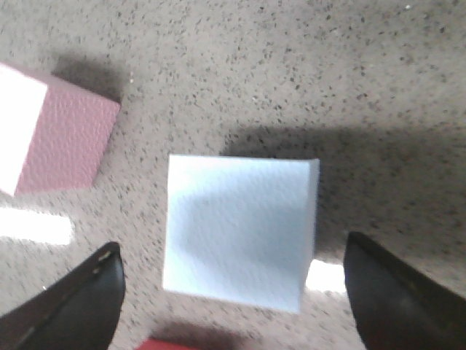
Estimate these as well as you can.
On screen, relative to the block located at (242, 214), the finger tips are lower.
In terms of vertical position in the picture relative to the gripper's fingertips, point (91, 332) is further down.
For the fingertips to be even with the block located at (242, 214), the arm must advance 3 centimetres.
